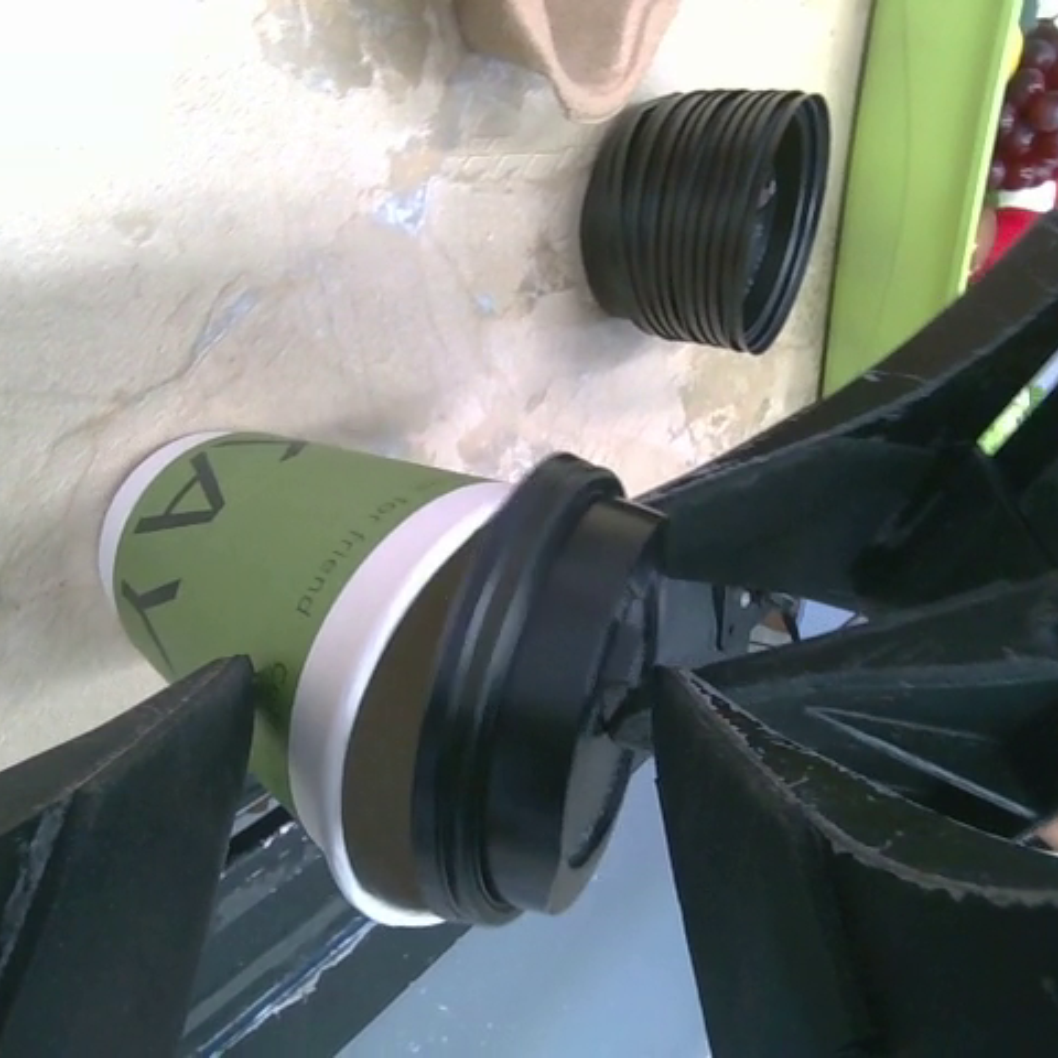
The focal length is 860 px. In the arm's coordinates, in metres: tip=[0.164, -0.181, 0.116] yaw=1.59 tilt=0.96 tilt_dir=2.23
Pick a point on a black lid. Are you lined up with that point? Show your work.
Black lid: pixel (519, 770)
Where the gripper would land if it went straight down: (449, 677)
Error right in the image: about -0.005 m, ignoring height (the point only appears right of the landing spot because of the viewpoint)
Error up in the image: about -0.007 m
Image right, in the arm's axes = (cos(yaw), sin(yaw)) = (cos(1.59), sin(1.59)) = (-0.019, 1.000)
Image up, in the arm's axes = (-sin(yaw), cos(yaw)) = (-1.000, -0.019)
Move = error right * image right + error up * image up = -0.005 * (-0.019, 1.000) + (-0.007) * (-1.000, -0.019) = (0.007, -0.005) m
Target = tip + move = (0.164, -0.181) + (0.007, -0.005) = (0.171, -0.186) m
Distance to move = sqrt(0.007^2 + (-0.005)^2) = 0.009 m
Lined up (within 0.02 m)? 0.009 < 0.02, so yes
